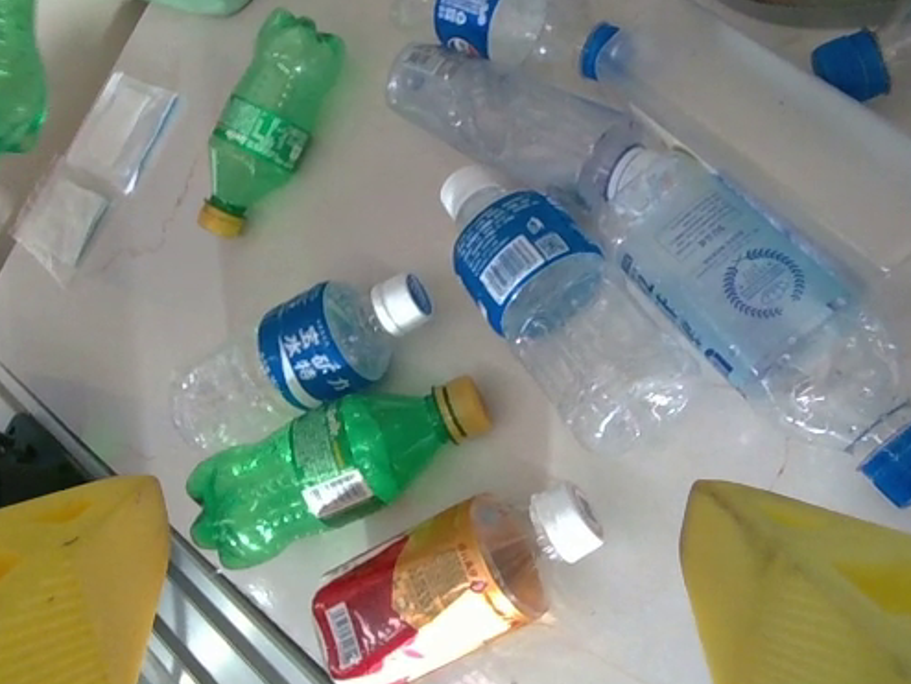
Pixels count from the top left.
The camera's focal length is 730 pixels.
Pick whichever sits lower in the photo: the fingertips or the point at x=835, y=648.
the point at x=835, y=648
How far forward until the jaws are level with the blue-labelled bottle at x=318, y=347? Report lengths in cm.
24.5 centimetres
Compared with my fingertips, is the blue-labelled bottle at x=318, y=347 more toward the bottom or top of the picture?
top
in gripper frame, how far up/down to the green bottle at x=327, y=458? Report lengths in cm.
down by 17.3 centimetres
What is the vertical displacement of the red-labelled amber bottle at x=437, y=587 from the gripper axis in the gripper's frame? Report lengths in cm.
down by 18.6 centimetres
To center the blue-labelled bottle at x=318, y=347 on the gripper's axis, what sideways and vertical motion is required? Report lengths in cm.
left by 5.4 centimetres, down by 14.0 centimetres
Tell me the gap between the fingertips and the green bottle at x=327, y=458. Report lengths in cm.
26.8 centimetres
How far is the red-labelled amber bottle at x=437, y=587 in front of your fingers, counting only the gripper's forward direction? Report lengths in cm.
13.7 centimetres
